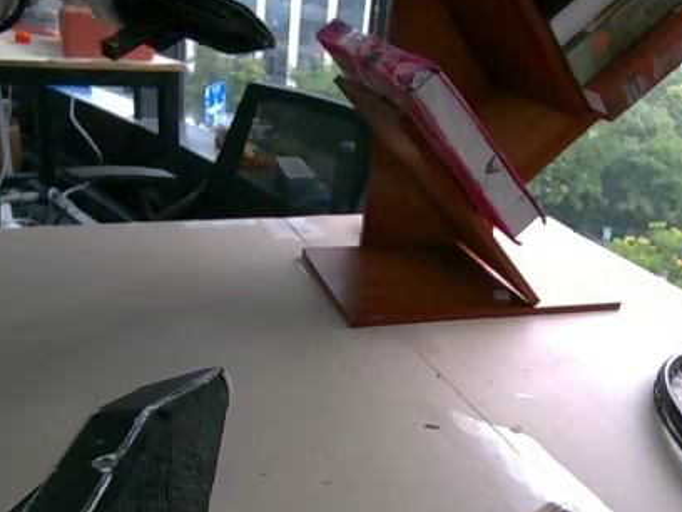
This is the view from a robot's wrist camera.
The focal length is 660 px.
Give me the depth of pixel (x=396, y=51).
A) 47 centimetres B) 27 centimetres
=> A) 47 centimetres
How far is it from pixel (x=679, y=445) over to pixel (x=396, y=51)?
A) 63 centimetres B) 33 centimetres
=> B) 33 centimetres
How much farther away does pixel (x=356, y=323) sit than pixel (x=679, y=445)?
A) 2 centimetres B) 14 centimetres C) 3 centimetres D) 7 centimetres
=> B) 14 centimetres
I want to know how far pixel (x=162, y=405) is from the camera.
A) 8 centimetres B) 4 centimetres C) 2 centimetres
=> A) 8 centimetres
